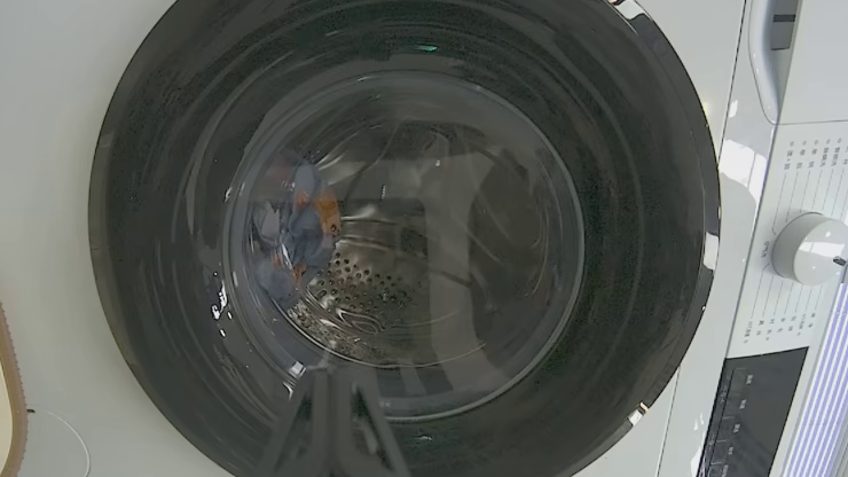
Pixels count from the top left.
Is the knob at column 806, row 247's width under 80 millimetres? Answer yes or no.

yes

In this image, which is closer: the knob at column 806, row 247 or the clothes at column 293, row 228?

the knob

